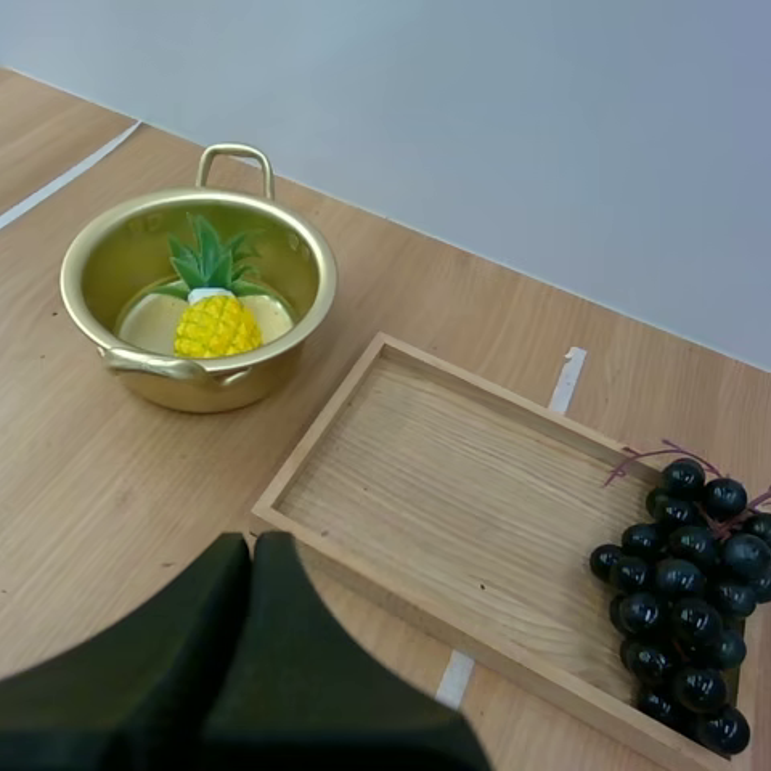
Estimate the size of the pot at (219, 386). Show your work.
Actual span: about 16.0 cm
Opposite edges: (140, 198), (276, 389)
Span in the image = sqrt((276 - 140)^2 + (389 - 198)^2) = 234 px
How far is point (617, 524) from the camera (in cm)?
36.9
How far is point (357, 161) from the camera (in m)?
0.523
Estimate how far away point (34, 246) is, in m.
0.487
